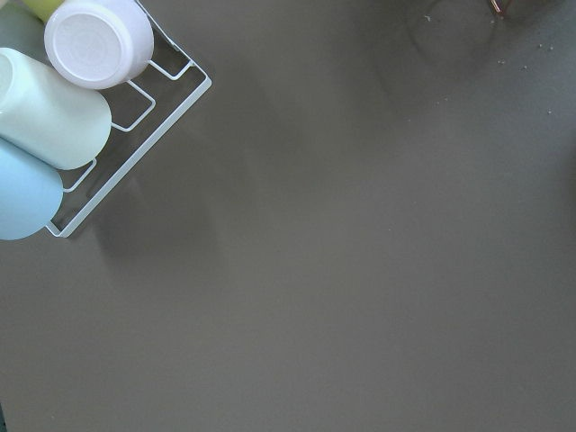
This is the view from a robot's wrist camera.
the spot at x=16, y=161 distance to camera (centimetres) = 32
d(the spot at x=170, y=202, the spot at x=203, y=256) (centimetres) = 7
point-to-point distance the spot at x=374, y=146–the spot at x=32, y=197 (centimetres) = 30
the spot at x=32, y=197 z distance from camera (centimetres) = 33
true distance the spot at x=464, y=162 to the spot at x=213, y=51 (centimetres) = 28
